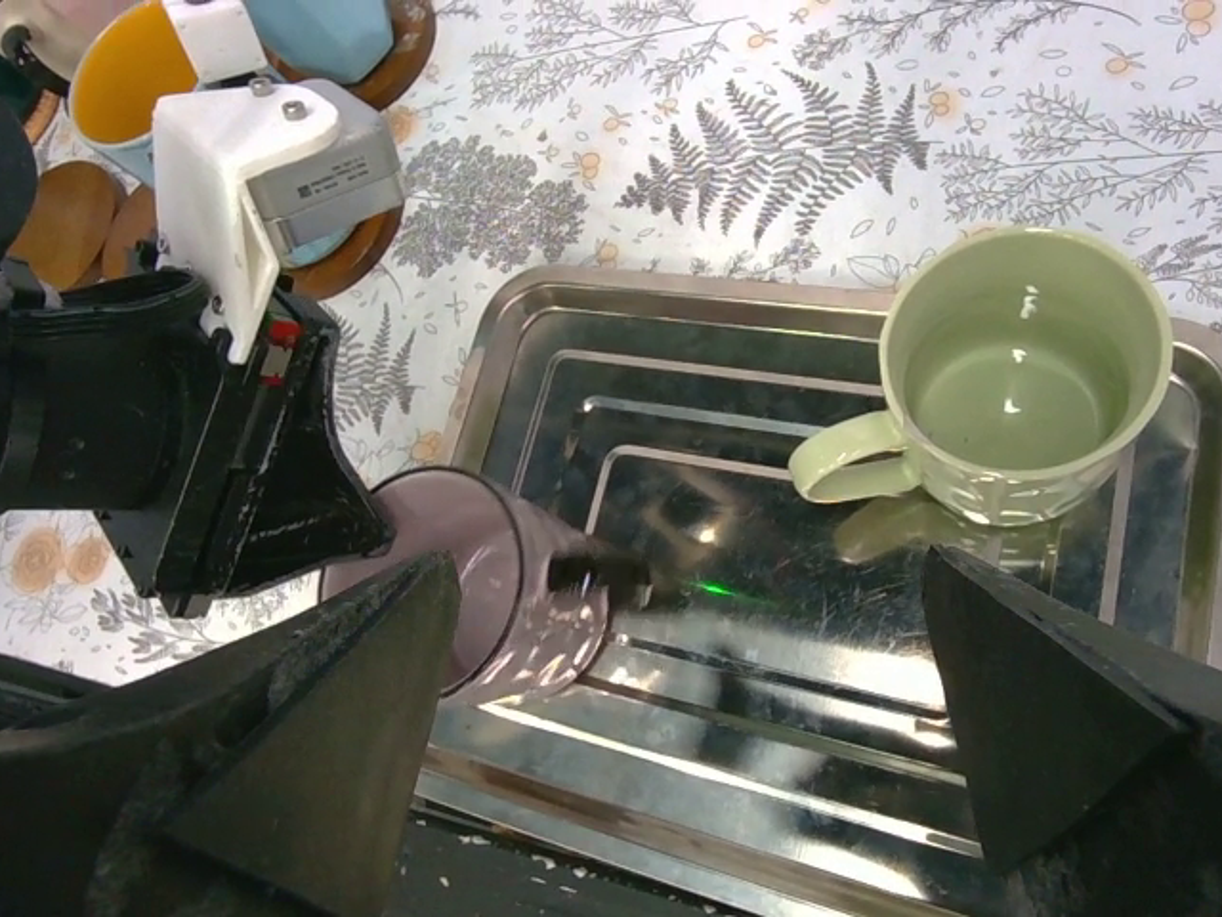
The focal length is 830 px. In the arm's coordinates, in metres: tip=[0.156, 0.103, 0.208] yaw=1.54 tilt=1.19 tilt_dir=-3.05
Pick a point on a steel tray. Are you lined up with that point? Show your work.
Steel tray: pixel (737, 765)
Going straight down, the gripper lands at: (841, 652)
Gap right in the image ≈ -0.044 m
Gap up in the image ≈ -0.043 m
Image right, in the arm's axes = (cos(yaw), sin(yaw)) = (cos(1.54), sin(1.54)) = (0.031, 1.000)
Image up, in the arm's axes = (-sin(yaw), cos(yaw)) = (-1.000, 0.031)
Move = gap right · image right + gap up · image up = -0.044 · (0.031, 1.000) + (-0.043) · (-1.000, 0.031) = (0.042, -0.045) m
New position = tip + move = (0.156, 0.103) + (0.042, -0.045) = (0.198, 0.058) m
Length of the move = √(0.042² + (-0.045)²) = 0.062 m
Lined up (within 0.02 m)? 0.062 ≥ 0.02, so no
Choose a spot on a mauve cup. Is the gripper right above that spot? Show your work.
Mauve cup: pixel (547, 577)
Going straight down, the gripper lands at: (841, 652)
Gap right in the image ≈ -0.096 m
Gap up in the image ≈ 0.024 m
Image right, in the arm's axes = (cos(yaw), sin(yaw)) = (cos(1.54), sin(1.54)) = (0.031, 1.000)
Image up, in the arm's axes = (-sin(yaw), cos(yaw)) = (-1.000, 0.031)
Move = gap right · image right + gap up · image up = -0.096 · (0.031, 1.000) + 0.024 · (-1.000, 0.031) = (-0.027, -0.095) m
New position = tip + move = (0.156, 0.103) + (-0.027, -0.095) = (0.129, 0.008) m
Length of the move = √((-0.027)² + (-0.095)²) = 0.099 m
Lined up (within 0.02 m)? 0.099 ≥ 0.02, so no
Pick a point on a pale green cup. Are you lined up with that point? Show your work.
Pale green cup: pixel (1026, 344)
Going straight down, the gripper lands at: (841, 652)
Gap right in the image ≈ 0.084 m
Gap up in the image ≈ 0.121 m
Image right, in the arm's axes = (cos(yaw), sin(yaw)) = (cos(1.54), sin(1.54)) = (0.031, 1.000)
Image up, in the arm's axes = (-sin(yaw), cos(yaw)) = (-1.000, 0.031)
Move = gap right · image right + gap up · image up = 0.084 · (0.031, 1.000) + 0.121 · (-1.000, 0.031) = (-0.118, 0.088) m
New position = tip + move = (0.156, 0.103) + (-0.118, 0.088) = (0.038, 0.191) m
Length of the move = √((-0.118)² + 0.088²) = 0.147 m
Lined up (within 0.02 m)? 0.147 ≥ 0.02, so no
